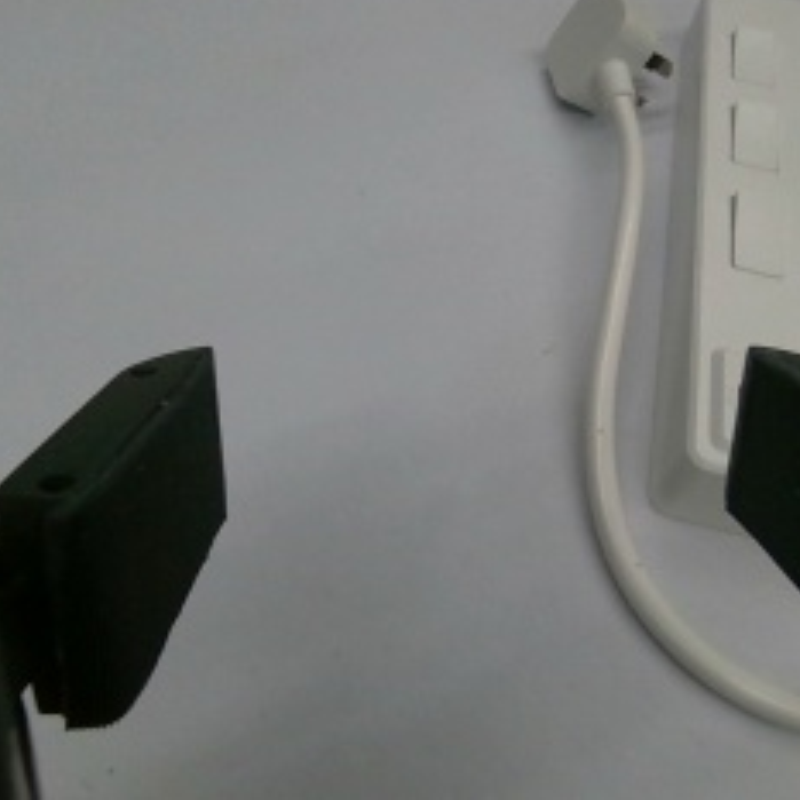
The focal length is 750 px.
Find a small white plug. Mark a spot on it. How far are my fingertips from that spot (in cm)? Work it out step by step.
Where the fingertips would meet: at (492, 438), depth ≈ 11.4 cm
Small white plug: at (602, 36), depth ≈ 24.8 cm
Ahead = object depth - fingertip depth = 24.8 - 11.4 = 13.4 cm
Right of the fingertips ≈ 4.8 cm
Down from the fingertips ≈ -12.5 cm
Straight-line distance = √(ahead² + right² + down²) = √(13.4² + 4.8² + (-12.5)²) = 18.9 cm
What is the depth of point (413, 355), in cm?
20.2
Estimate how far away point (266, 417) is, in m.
0.188
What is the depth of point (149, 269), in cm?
21.0
